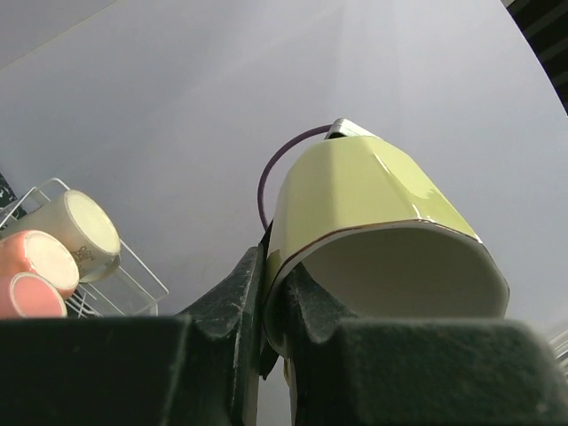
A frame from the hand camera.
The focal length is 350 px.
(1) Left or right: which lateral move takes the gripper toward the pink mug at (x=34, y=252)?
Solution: left
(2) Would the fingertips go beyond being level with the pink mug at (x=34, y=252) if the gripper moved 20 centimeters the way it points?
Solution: yes
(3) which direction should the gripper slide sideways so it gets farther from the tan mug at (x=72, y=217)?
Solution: right
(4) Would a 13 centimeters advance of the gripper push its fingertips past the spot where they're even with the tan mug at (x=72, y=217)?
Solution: no
